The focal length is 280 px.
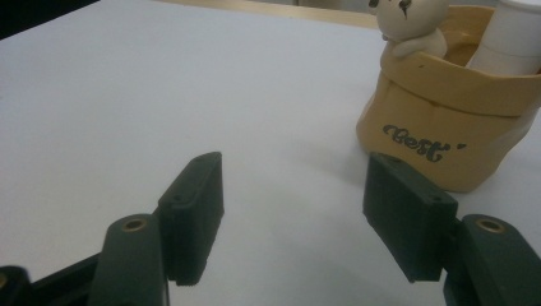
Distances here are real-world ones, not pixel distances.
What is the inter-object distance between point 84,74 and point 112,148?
0.510ft

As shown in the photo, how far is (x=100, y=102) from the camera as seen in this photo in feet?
0.886

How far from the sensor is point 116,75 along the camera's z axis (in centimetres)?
30.6

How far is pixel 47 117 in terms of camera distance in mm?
260

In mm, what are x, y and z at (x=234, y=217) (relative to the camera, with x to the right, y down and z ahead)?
(-21, 38, 165)

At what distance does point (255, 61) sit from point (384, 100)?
0.591 feet

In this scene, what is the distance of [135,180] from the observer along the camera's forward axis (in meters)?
0.193

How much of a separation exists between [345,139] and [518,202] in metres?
0.104

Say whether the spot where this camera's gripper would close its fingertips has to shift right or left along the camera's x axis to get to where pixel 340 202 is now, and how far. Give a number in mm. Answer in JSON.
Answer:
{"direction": "right", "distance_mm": 33}

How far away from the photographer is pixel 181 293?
137 millimetres

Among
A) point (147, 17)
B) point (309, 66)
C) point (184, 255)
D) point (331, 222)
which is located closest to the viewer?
point (184, 255)

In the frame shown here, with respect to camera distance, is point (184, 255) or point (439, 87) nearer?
point (184, 255)

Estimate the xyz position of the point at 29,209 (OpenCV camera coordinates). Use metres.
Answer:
(-0.161, 0.038, 0.184)

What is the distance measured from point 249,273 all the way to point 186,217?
0.088 meters

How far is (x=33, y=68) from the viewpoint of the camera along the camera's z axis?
0.340 metres

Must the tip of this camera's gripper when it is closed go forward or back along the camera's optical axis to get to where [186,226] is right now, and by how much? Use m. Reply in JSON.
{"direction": "back", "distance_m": 0.045}

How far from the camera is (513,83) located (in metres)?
0.106

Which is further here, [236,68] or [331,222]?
[236,68]

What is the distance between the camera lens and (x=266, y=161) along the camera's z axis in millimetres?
194

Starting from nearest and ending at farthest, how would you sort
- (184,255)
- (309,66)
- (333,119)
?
(184,255) → (333,119) → (309,66)

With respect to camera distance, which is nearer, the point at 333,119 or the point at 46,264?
the point at 46,264

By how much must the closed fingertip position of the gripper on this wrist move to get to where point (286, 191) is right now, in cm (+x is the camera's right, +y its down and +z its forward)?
(0.1, 1.8, 6.2)

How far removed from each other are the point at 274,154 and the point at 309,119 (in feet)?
0.150

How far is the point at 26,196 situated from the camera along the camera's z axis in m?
0.193

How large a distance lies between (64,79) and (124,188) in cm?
21.0

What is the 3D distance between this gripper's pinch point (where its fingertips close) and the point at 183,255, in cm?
5.6

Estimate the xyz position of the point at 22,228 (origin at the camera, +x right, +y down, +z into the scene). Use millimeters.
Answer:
(-157, 48, 174)
